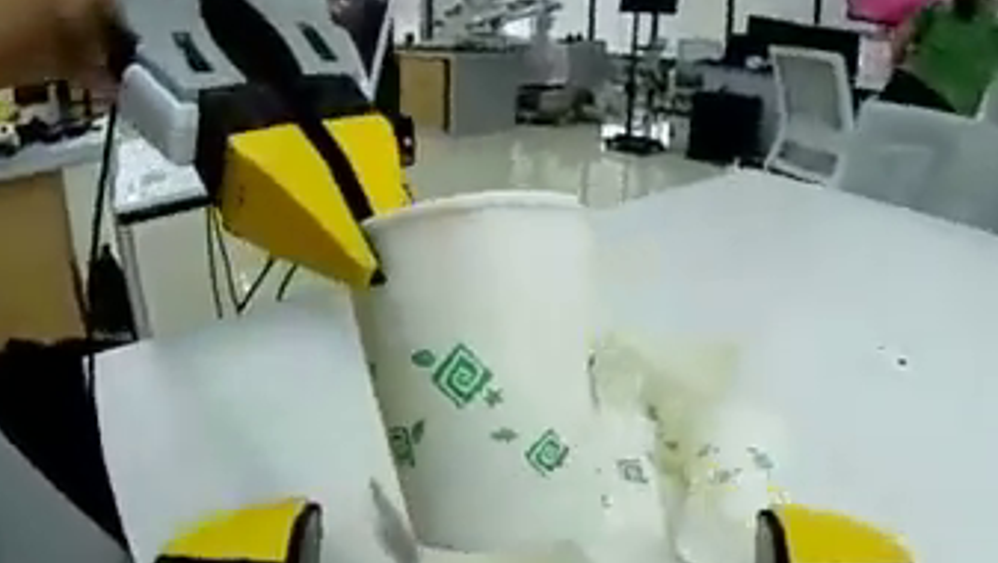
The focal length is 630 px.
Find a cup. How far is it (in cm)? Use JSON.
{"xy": [475, 330], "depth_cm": 14.2}
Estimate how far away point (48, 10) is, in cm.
19.9
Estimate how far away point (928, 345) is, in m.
0.545
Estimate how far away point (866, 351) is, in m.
0.541
